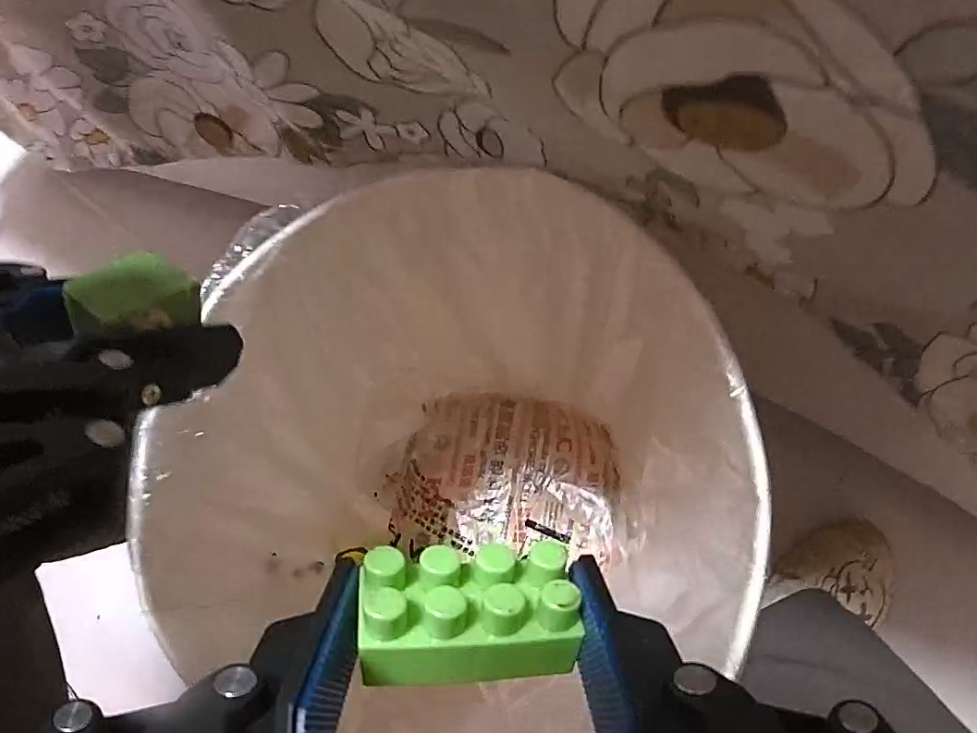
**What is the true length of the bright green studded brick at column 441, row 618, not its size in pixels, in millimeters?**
40

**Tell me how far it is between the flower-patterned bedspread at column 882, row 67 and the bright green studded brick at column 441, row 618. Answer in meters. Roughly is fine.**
0.13

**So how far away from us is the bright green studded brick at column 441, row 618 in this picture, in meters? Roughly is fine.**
0.10

